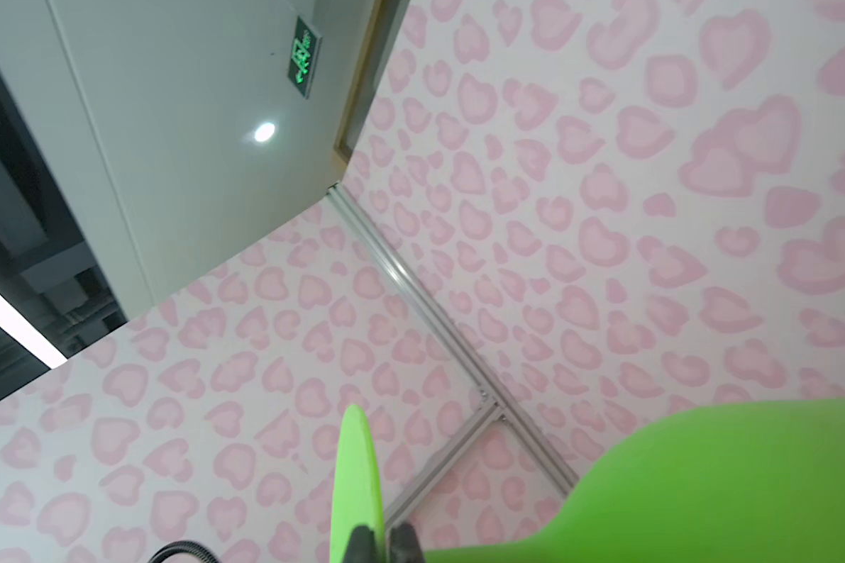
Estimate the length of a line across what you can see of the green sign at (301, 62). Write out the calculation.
Real size ≈ 27.4 cm
Endpoints: (297, 89), (308, 27)
Apparent size = √((308 − 297)² + (89 − 27)²) = 63 px
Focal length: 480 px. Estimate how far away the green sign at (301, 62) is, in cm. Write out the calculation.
Distance from the camera = focal length × real size ÷ apparent size = 480 × 27.4 ÷ 63 = 208.8 cm
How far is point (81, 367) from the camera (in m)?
0.803
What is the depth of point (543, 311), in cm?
79.8
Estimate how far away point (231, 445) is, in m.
0.827
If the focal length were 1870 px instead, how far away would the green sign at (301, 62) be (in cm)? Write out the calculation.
Distance from the camera = focal length × real size ÷ apparent size = 1870 × 27.4 ÷ 63 = 813.3 cm
